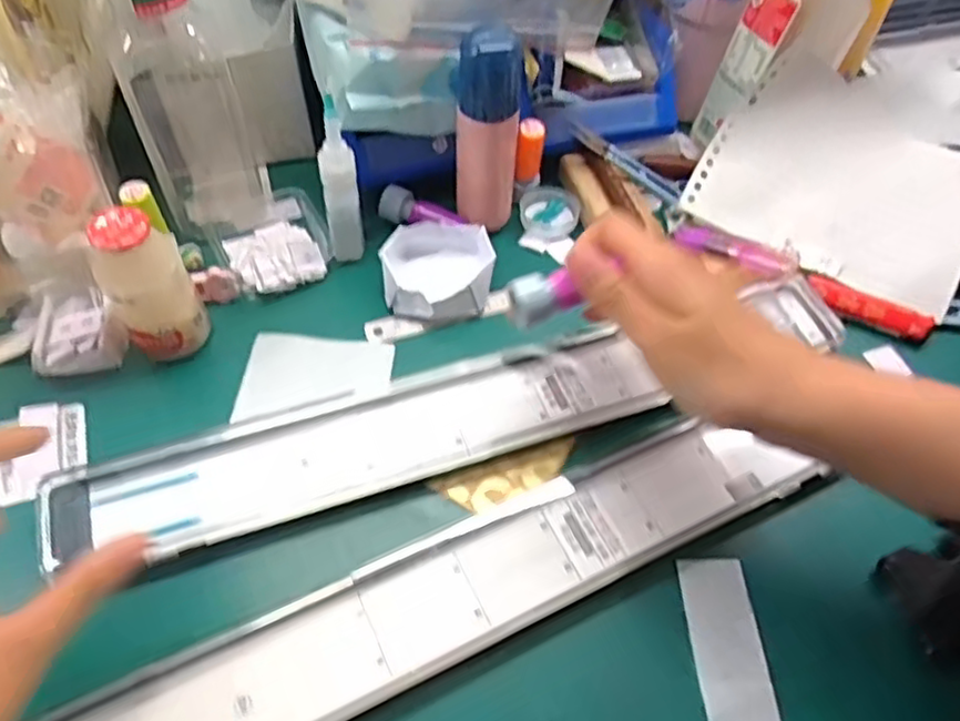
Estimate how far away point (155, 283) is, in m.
0.39
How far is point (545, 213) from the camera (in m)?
0.51
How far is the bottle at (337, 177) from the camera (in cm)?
45.0
